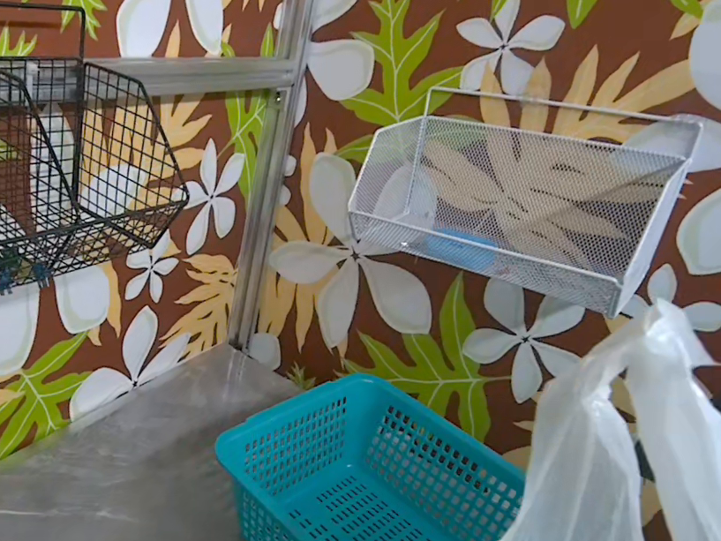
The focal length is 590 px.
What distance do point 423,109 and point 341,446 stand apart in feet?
1.27

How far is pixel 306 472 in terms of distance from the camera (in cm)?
68.3

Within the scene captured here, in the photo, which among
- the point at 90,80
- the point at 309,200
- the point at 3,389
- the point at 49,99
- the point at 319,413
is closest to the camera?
the point at 49,99

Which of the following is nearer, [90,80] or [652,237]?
[90,80]

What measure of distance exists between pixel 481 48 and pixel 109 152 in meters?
0.42

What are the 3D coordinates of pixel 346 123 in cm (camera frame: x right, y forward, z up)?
(-2.8, 82.9, 17.8)

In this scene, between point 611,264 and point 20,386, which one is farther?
point 611,264

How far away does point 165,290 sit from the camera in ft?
2.53

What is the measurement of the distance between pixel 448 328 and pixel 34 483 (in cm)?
53.7

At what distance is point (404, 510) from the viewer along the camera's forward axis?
2.298 ft

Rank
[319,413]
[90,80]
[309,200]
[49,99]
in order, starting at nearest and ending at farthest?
[49,99] → [90,80] → [319,413] → [309,200]

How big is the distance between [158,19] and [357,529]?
550mm

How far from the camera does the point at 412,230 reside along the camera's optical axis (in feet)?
2.27

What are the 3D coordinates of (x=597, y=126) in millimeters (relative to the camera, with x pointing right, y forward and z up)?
(219, 701, 129)

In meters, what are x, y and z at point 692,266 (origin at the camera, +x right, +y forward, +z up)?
(0.301, 0.689, -0.002)

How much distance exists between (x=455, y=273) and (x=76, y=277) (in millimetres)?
461

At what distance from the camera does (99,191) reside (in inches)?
23.69

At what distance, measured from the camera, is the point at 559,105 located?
2.337ft

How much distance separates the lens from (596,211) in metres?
0.72

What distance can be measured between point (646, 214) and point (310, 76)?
0.42m

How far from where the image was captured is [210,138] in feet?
2.48

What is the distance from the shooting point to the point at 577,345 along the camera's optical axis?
754mm

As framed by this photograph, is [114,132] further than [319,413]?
No
